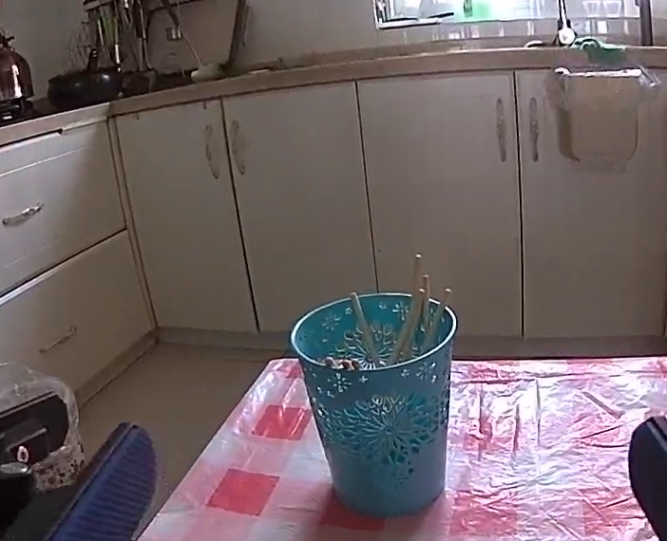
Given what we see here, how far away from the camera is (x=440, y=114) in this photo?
4.291 feet

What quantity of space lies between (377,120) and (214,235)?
1.882ft

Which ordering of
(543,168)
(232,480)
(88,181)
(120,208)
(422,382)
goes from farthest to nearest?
1. (120,208)
2. (88,181)
3. (543,168)
4. (232,480)
5. (422,382)

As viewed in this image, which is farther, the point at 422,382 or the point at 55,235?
the point at 55,235

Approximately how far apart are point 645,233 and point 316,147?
83.1 centimetres

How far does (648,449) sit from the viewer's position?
9.4cm

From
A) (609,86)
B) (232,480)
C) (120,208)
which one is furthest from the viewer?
(120,208)

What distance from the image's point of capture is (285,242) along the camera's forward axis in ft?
5.114

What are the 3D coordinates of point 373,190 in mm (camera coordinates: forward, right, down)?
(1428, 98, -197)

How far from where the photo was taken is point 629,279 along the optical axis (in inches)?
50.81

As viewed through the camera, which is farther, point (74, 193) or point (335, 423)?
point (74, 193)

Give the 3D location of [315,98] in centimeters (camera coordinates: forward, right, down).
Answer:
(139.0, -4.8, -42.1)

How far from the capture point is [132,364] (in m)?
1.725

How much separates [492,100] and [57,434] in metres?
1.255

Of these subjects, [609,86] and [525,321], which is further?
[525,321]

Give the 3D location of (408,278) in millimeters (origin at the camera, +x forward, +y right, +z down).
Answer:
(1486, 190, 21)

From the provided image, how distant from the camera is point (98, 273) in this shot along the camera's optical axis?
156.3 cm

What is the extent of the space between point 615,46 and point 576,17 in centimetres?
61.6

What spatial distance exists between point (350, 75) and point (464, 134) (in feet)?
1.006

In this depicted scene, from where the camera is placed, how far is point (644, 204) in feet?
3.980

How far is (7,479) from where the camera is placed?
112 millimetres

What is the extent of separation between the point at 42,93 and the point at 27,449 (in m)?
1.901

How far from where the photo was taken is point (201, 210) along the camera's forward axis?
5.256 ft
